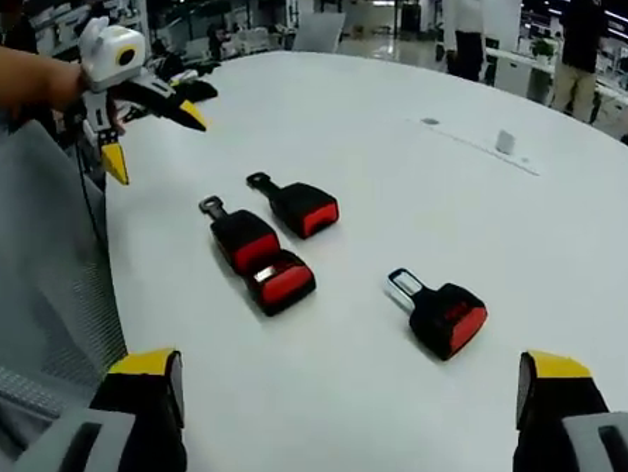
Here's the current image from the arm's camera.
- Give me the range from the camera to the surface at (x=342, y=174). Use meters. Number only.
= 0.432
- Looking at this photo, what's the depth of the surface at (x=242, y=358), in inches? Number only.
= 8.6
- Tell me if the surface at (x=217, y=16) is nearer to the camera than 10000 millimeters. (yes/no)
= Yes.
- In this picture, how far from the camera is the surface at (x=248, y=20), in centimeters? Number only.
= 498.4
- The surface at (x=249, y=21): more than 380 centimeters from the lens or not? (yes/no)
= Yes.
